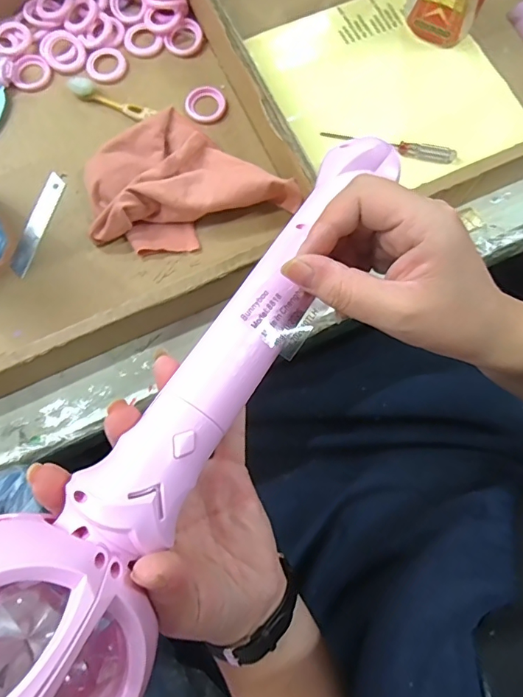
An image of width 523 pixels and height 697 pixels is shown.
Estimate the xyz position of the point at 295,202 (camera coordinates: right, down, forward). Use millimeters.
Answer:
(29, -124, 398)

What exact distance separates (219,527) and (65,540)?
9.2cm

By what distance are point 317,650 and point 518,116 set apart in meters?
0.482

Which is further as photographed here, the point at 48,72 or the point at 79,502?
the point at 48,72

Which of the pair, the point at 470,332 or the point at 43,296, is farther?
the point at 43,296

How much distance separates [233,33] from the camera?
40.5cm

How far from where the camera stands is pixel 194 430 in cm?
20.8

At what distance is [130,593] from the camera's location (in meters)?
0.176

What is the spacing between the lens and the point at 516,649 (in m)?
0.175

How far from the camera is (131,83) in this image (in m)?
0.449

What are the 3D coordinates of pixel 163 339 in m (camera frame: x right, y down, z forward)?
(-0.083, -0.008, 0.397)

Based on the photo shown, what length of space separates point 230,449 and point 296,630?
0.122 m

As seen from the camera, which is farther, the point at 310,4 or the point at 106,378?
the point at 310,4

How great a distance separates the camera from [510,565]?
0.796 feet

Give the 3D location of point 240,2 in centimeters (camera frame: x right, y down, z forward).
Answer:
(-2.1, -35.0, 47.4)

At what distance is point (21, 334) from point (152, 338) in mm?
109

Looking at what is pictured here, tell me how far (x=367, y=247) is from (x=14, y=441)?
0.313 m

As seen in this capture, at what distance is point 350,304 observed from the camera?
218mm

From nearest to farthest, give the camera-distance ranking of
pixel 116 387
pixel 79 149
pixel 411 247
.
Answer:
pixel 411 247, pixel 116 387, pixel 79 149

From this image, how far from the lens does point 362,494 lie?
1.370 ft

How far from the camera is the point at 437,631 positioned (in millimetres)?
228

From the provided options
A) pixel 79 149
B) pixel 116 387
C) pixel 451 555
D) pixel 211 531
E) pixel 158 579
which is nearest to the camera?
pixel 158 579

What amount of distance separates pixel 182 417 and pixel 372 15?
1.511 feet
